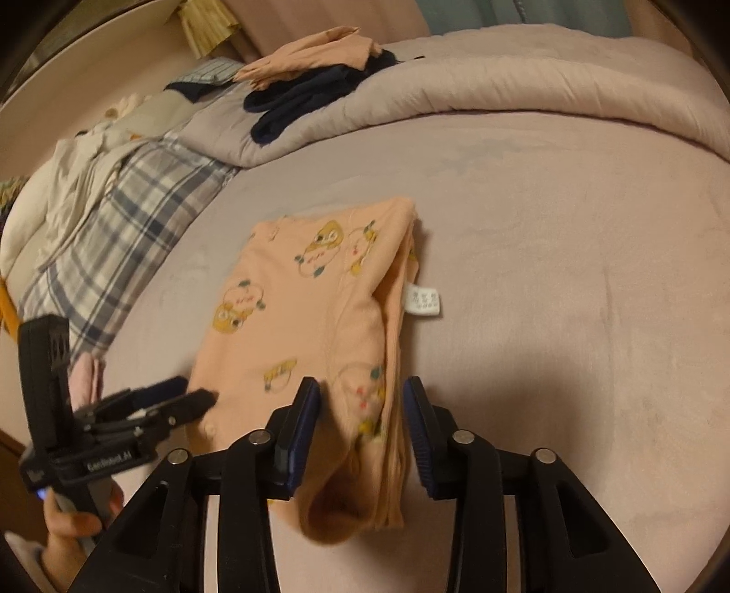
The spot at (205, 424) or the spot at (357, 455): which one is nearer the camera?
The spot at (357, 455)
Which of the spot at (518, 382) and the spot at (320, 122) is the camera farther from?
The spot at (320, 122)
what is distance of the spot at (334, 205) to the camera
227 millimeters
